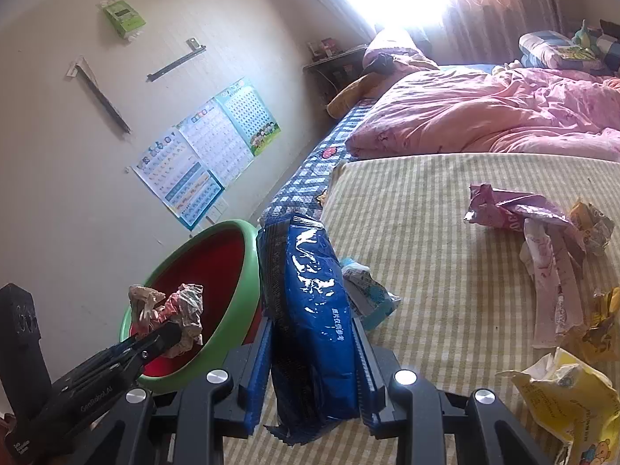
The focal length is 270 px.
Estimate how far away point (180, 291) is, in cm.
21.0
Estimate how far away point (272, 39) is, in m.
1.89
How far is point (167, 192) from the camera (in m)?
1.46
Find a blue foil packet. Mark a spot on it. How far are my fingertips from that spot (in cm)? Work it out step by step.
Where the fingertips would meet: at (310, 335), depth ≈ 12.9 cm
Blue foil packet: at (313, 353), depth ≈ 9.3 cm
Forward = object depth − fingertip depth = 9.3 − 12.9 = -3.6 cm
Right of the fingertips ≈ 0.1 cm
Down from the fingertips ≈ -0.3 cm
Straight-line distance = √(forward² + right² + down²) = √((-3.6)² + 0.1² + (-0.3)²) = 3.6 cm
